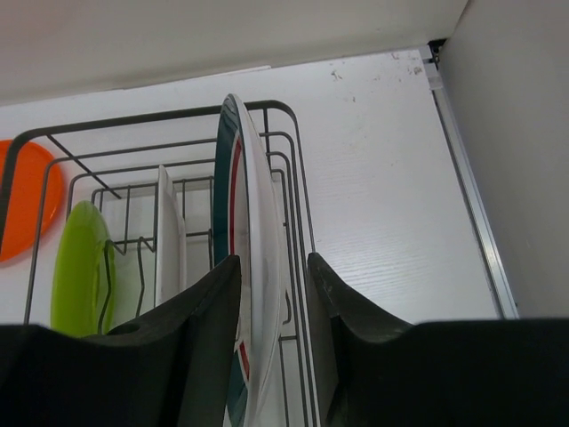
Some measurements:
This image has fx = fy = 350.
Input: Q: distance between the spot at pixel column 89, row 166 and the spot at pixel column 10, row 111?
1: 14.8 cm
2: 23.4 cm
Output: 1
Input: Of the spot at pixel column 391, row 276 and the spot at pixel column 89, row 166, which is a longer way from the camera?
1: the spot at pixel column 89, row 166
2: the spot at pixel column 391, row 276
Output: 1
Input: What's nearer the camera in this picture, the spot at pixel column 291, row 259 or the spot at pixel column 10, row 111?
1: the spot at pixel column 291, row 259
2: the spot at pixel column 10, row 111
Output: 1
